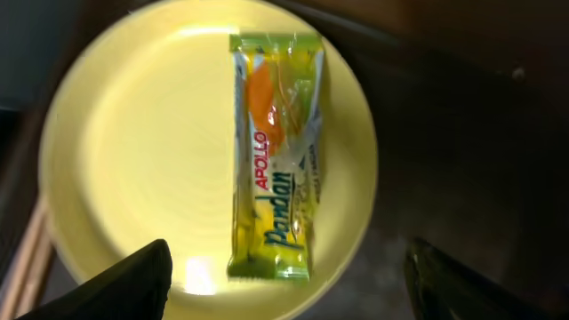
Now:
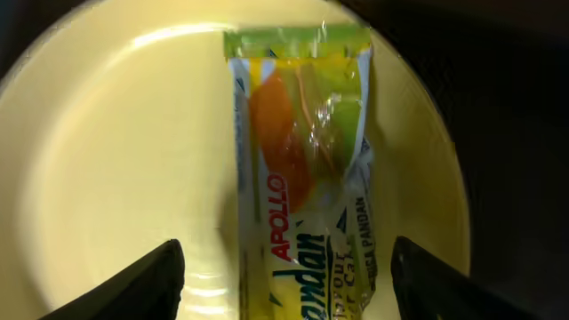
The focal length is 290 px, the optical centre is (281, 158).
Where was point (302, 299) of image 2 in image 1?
[274, 215]
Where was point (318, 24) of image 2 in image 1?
[292, 33]
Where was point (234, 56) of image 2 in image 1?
[236, 51]
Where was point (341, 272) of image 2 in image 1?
[299, 194]
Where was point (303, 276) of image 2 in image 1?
[275, 200]
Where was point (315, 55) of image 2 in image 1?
[289, 54]
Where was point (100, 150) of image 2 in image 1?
[140, 111]
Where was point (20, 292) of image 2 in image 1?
[82, 206]
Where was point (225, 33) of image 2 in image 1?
[231, 35]
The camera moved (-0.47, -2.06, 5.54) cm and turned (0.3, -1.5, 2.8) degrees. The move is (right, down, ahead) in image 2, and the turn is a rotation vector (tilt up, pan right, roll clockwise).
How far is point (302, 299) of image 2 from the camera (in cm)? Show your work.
Match in image 1: (274, 215)
Lens distortion: small
With the camera's turn undone = (274, 215) rotated by (-0.3, 1.5, -2.8) degrees = (284, 217)
Parallax in y = 217 - 299 = -82 px
Pixels from centre = 217 - 158 = 59 px
Depth = (focal length * move down - pixels from centre * move ahead) / parallax = (290 * (-2.06) - 59 * 5.54) / (-82) = (-597.4 - 326.86) / (-82) = -924.26 / (-82) = 11.3 cm
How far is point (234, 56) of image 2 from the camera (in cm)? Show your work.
Match in image 1: (236, 51)
Lens distortion: small
With the camera's turn undone = (236, 51) rotated by (-0.3, 1.5, -2.8) degrees = (239, 55)
Parallax in x = 239 - 234 = 5 px, too small to triangulate
Depth: about 11.0 cm
